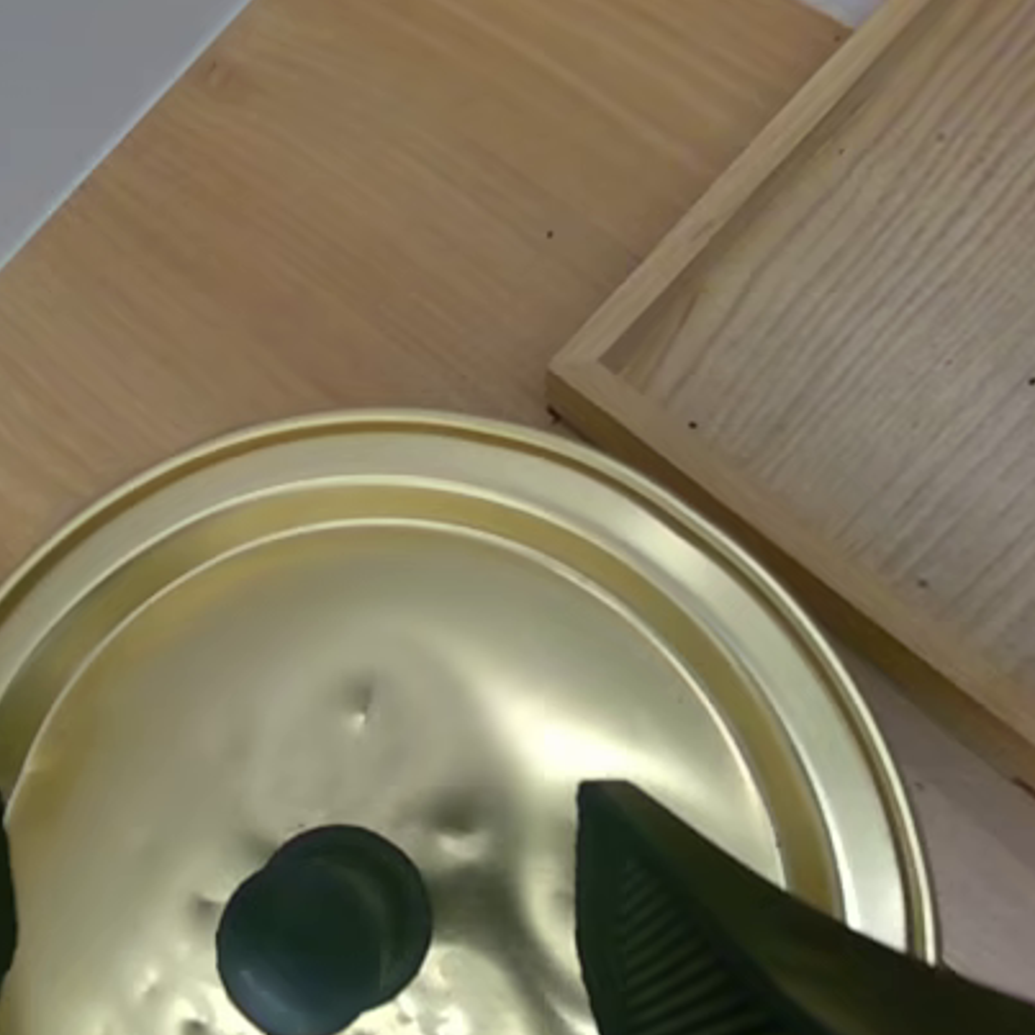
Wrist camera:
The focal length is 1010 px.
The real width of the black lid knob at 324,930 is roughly 0.033 m.
